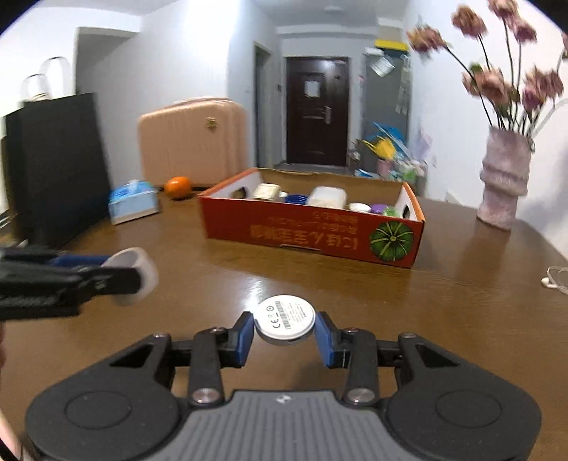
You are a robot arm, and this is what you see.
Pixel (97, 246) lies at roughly 41 centimetres from the camera.
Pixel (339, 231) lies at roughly 34 centimetres from the camera.
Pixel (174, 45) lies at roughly 222 centimetres from the camera.
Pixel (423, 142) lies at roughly 193 centimetres from the camera.
